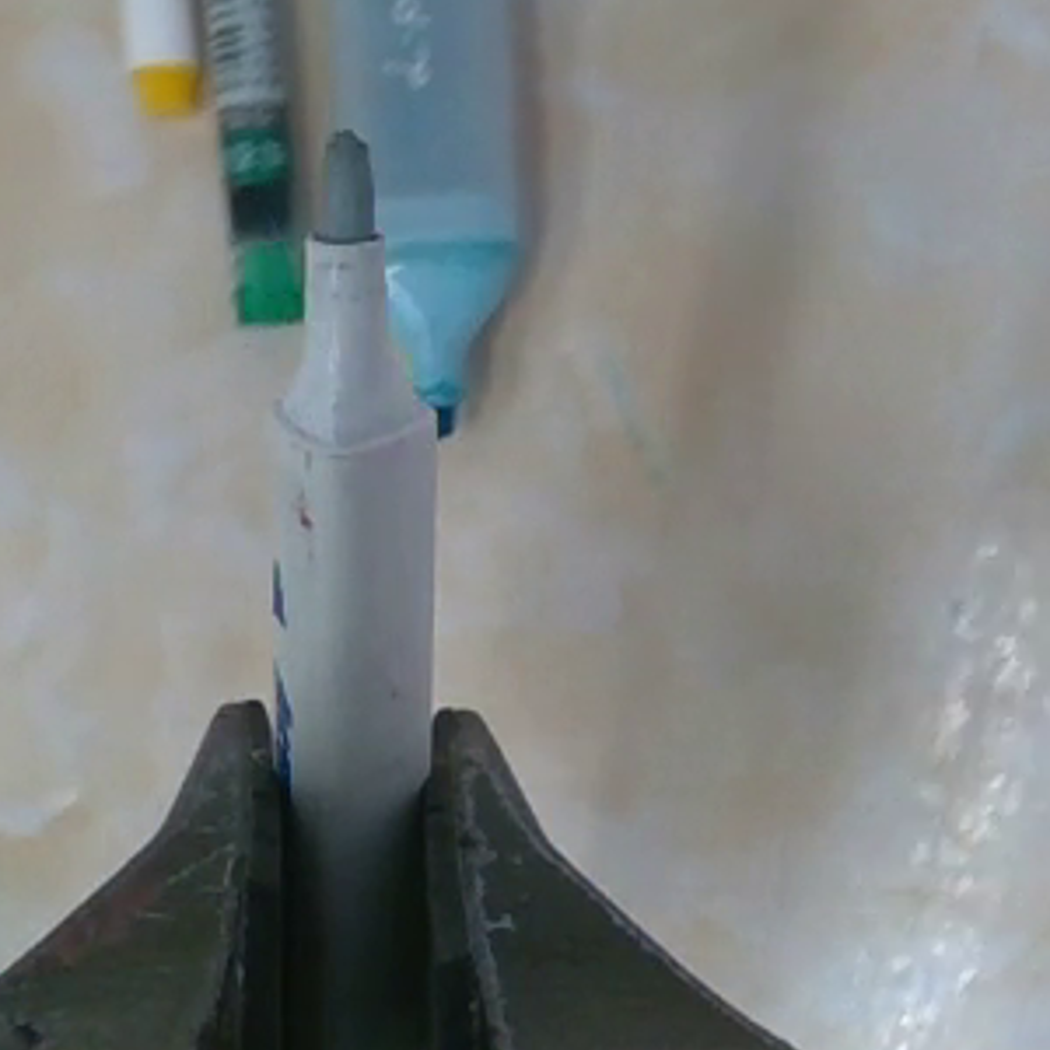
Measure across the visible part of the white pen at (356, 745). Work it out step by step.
Actual span ≈ 1.2 cm
Opposite edges: (277, 744), (428, 747)
Apparent span = √((428 − 277)² + (747 − 744)²) = 151 px
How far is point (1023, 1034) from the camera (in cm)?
19.4
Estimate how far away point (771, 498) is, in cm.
19.6
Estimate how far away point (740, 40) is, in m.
0.193
